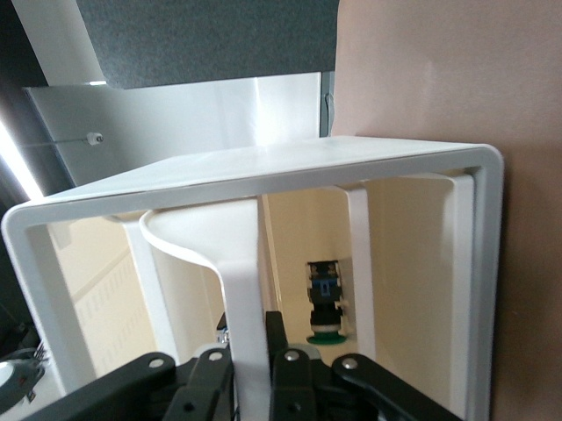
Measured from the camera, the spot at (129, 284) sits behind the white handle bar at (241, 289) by 20 cm.
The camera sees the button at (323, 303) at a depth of 33 cm.
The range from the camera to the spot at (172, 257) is 22 cm.
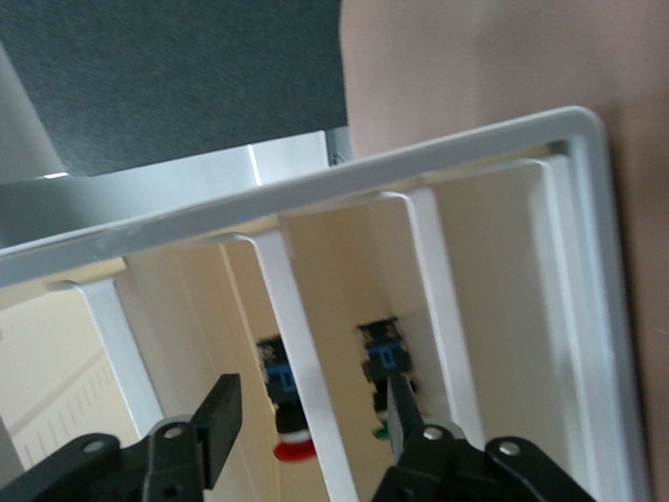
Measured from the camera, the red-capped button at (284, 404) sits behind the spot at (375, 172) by 10 cm.
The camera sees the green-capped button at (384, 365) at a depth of 28 cm.
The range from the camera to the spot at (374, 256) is 28 cm.
